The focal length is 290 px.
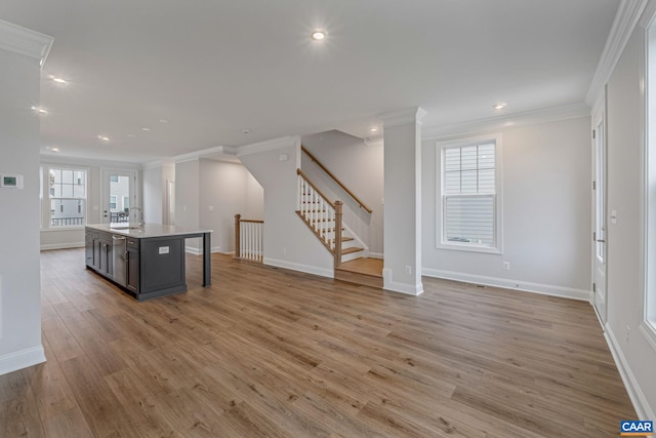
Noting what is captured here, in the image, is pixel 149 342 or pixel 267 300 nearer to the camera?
pixel 149 342

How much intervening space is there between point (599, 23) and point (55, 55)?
443cm

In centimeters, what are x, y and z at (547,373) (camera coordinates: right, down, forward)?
(166, 117, 221)

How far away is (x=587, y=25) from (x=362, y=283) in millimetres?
3797

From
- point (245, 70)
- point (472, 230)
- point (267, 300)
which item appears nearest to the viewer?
point (245, 70)

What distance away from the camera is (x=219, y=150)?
6613 mm

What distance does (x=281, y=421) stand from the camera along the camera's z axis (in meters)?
1.72

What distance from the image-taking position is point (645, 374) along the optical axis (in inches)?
68.7

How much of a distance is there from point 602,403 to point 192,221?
7747 mm

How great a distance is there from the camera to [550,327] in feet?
9.94

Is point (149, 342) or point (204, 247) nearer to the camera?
point (149, 342)

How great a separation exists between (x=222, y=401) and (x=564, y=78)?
168 inches

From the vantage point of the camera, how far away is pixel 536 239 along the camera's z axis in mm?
4148

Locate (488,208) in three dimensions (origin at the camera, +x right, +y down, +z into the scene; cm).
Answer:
(251, -16, 457)

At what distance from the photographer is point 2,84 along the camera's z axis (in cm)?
216

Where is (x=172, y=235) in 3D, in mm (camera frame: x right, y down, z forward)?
(-2164, 229, 4066)

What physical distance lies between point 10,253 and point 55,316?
1513 millimetres

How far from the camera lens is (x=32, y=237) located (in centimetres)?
230

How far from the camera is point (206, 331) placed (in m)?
2.92

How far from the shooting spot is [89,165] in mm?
8297

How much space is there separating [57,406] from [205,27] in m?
2.74

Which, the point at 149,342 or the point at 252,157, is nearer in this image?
the point at 149,342

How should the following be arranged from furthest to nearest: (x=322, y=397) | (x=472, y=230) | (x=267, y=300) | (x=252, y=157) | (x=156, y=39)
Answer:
(x=252, y=157), (x=472, y=230), (x=267, y=300), (x=156, y=39), (x=322, y=397)
